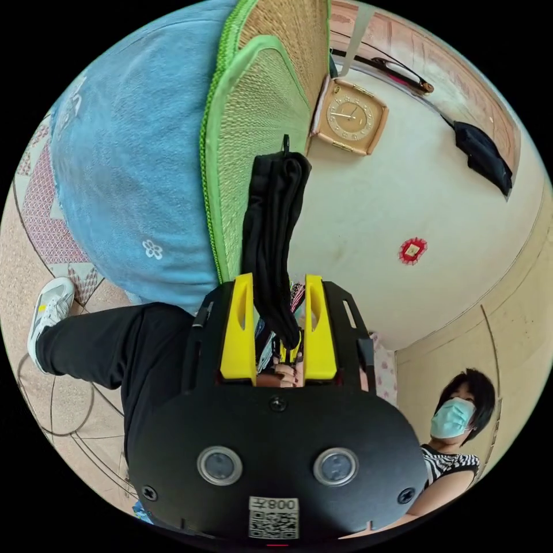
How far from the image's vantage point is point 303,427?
40mm

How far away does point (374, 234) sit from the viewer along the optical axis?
3.504 feet

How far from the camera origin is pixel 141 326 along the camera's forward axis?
18.4 cm

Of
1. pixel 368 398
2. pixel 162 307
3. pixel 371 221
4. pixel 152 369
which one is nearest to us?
pixel 368 398

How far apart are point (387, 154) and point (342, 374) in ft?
3.758

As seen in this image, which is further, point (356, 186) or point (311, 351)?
point (356, 186)

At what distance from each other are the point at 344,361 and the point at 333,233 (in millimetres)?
1220

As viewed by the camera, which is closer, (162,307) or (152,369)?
(152,369)

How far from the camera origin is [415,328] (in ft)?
6.036

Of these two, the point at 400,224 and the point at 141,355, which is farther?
the point at 400,224

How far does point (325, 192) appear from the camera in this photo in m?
0.941

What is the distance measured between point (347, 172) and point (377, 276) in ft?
3.151

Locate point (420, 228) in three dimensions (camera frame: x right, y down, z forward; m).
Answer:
(1.060, -0.402, 0.909)

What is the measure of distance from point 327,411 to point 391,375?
2.895 metres

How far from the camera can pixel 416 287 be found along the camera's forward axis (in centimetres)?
133.0

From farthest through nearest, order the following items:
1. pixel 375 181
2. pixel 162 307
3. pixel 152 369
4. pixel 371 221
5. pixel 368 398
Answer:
pixel 371 221 → pixel 375 181 → pixel 162 307 → pixel 152 369 → pixel 368 398

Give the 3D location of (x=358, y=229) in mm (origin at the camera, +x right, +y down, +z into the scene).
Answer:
(576, -383, 1076)

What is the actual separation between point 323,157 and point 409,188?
0.597 meters

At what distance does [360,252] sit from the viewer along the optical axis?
1.210m

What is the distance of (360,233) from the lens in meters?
1.094

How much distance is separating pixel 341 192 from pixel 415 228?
0.638m

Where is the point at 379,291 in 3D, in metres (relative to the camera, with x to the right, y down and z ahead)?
(1.027, 0.100, 1.488)

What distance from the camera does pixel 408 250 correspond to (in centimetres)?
107.5
